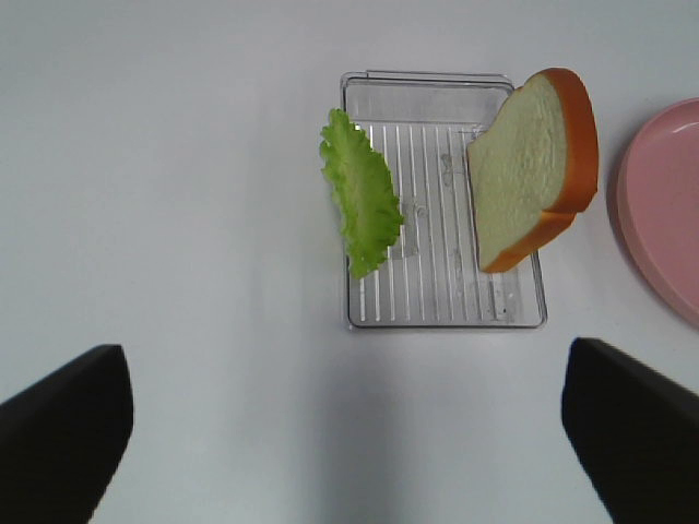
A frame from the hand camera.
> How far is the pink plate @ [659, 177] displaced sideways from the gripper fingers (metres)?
Right: 0.26m
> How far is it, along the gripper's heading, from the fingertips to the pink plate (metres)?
About 0.33m
